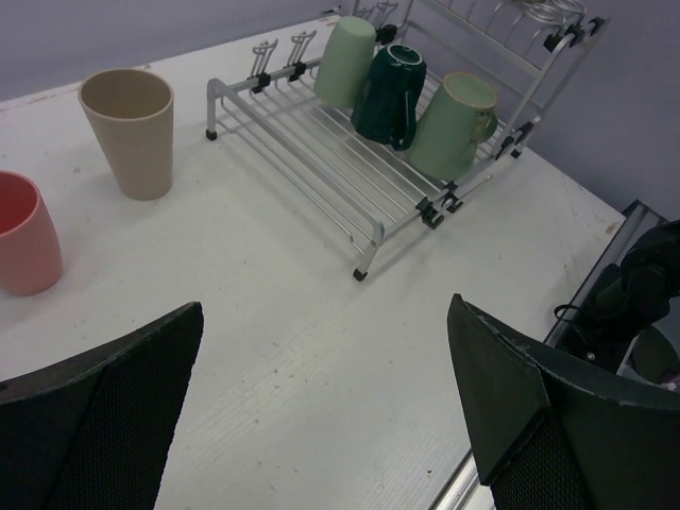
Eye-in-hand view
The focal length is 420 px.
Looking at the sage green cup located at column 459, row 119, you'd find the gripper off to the left in this shot.
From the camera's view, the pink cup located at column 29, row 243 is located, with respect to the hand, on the left.
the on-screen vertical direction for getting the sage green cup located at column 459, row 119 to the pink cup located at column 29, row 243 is down
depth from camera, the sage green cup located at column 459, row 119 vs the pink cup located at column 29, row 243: farther
